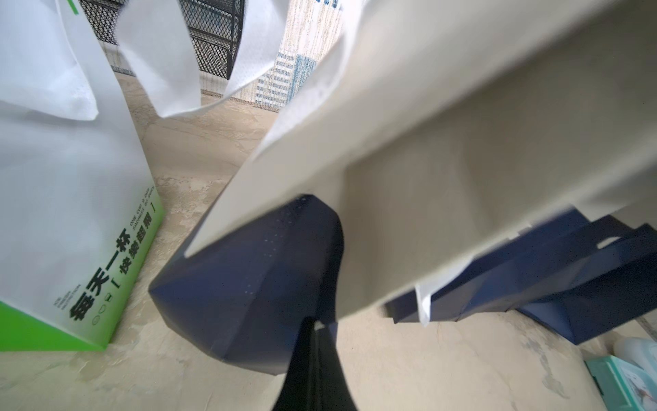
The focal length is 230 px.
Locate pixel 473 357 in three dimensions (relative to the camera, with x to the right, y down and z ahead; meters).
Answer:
(0.181, 0.172, 0.266)

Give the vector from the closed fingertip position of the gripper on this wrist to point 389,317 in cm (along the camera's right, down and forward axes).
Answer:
(8.3, 7.7, 17.0)

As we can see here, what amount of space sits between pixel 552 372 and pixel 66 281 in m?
0.489

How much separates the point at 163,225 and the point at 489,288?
1.079ft

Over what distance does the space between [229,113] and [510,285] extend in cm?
46.8

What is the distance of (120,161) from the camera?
156 mm

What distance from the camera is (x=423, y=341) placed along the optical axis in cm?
26.0

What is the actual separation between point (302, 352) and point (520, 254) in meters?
0.179

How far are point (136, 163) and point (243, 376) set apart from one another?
181 millimetres

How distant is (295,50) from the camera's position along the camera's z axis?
0.446 meters

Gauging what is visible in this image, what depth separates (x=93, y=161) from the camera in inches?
5.21

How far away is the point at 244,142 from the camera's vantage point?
0.395m

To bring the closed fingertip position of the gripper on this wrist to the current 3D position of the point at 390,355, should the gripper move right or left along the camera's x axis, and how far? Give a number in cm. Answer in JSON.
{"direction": "right", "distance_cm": 7.6}

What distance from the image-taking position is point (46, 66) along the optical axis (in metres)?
0.095

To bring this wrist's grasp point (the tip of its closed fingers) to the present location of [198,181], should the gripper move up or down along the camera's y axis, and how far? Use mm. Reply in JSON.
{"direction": "up", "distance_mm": 74}

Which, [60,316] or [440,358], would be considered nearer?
[60,316]

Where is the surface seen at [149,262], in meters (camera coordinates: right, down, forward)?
(-0.163, 0.057, 0.223)

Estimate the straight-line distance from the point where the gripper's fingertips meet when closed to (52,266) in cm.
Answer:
13.9

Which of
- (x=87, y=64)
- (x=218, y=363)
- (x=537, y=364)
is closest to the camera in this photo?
(x=87, y=64)

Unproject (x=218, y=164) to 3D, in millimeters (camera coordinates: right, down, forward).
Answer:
(-148, -48, 342)

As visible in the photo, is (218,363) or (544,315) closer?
(218,363)

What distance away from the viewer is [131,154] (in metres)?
0.167

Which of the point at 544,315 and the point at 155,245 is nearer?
the point at 155,245

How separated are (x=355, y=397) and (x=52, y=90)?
0.278 metres

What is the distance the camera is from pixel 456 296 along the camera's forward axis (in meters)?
0.207

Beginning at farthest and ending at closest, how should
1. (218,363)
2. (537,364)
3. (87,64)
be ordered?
1. (537,364)
2. (218,363)
3. (87,64)

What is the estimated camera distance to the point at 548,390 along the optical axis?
27.0cm
